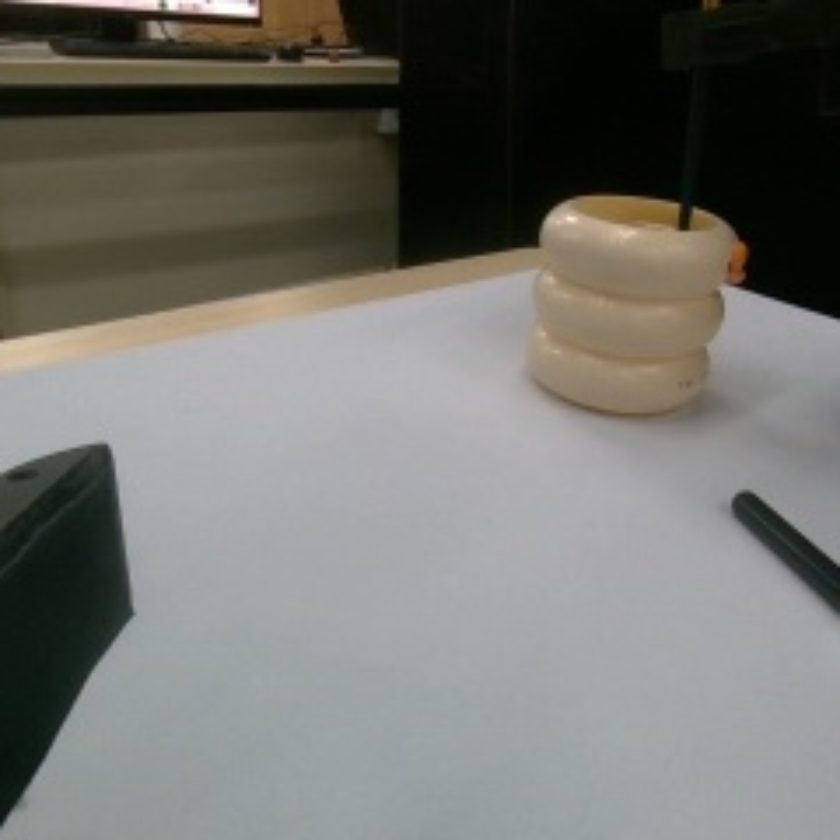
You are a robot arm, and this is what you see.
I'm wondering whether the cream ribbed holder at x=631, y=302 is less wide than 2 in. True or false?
false
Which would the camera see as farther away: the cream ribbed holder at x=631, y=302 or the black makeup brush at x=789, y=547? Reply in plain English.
The cream ribbed holder, by depth.
